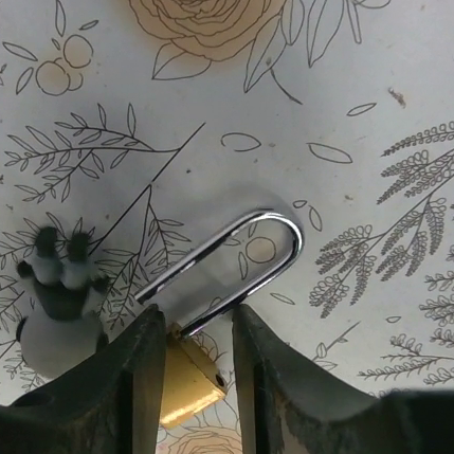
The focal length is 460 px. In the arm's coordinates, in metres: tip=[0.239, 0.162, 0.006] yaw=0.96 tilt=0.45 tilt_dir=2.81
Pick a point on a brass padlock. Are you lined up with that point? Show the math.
Brass padlock: pixel (193, 380)
Where the gripper would land: (200, 310)
Error right in the image ≈ -0.001 m
Error up in the image ≈ -0.019 m
Image right, in the arm's axes = (cos(yaw), sin(yaw)) = (cos(0.96), sin(0.96)) = (0.574, 0.819)
Image up, in the arm's axes = (-sin(yaw), cos(yaw)) = (-0.819, 0.574)
Move = error right × image right + error up × image up = -0.001 × (0.574, 0.819) + (-0.019) × (-0.819, 0.574) = (0.015, -0.012) m
Goal = tip + move = (0.239, 0.162) + (0.015, -0.012) = (0.254, 0.150) m
Distance to move = √(0.015² + (-0.012)²) = 0.019 m
Lined up (within 0.02 m)? 0.019 < 0.02, so yes
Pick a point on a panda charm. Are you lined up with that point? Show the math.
Panda charm: pixel (61, 336)
Where the gripper would land: (200, 310)
Error right in the image ≈ -0.042 m
Error up in the image ≈ -0.003 m
Image right, in the arm's axes = (cos(yaw), sin(yaw)) = (cos(0.96), sin(0.96)) = (0.574, 0.819)
Image up, in the arm's axes = (-sin(yaw), cos(yaw)) = (-0.819, 0.574)
Move = error right × image right + error up × image up = -0.042 × (0.574, 0.819) + (-0.003) × (-0.819, 0.574) = (-0.022, -0.036) m
Goal = tip + move = (0.239, 0.162) + (-0.022, -0.036) = (0.217, 0.126) m
Distance to move = √((-0.022)² + (-0.036)²) = 0.042 m
Lined up (within 0.02 m)? 0.042 ≥ 0.02, so no
